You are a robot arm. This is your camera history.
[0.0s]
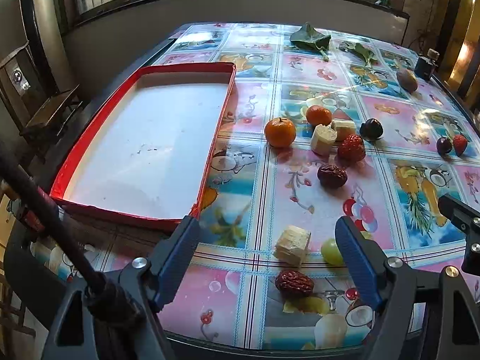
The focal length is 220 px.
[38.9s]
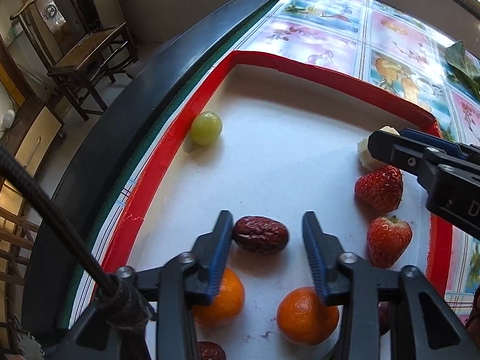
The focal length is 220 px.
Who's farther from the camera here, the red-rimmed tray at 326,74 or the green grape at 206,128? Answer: It's the red-rimmed tray.
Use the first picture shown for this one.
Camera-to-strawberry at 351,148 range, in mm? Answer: That's 230 millimetres.
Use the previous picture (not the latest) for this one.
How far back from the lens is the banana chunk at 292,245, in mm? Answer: About 150 millimetres from the camera.
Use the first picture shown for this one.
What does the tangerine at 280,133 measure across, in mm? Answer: I'd estimate 36 millimetres.
